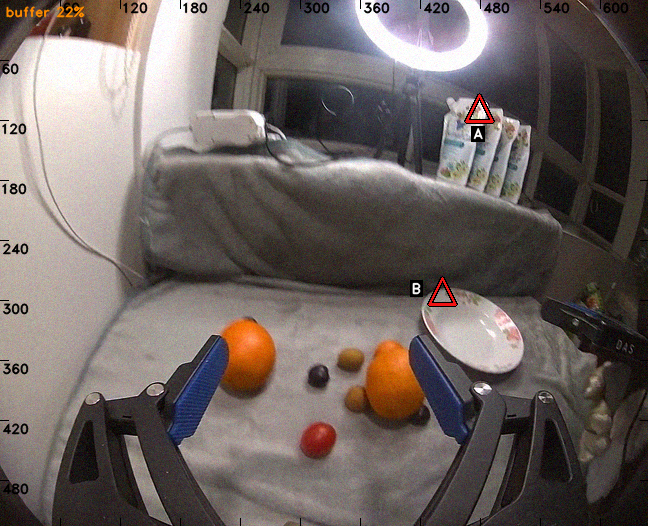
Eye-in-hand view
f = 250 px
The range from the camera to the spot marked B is 374 mm.
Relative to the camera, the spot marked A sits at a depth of 390 mm.
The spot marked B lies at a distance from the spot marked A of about 436 mm.
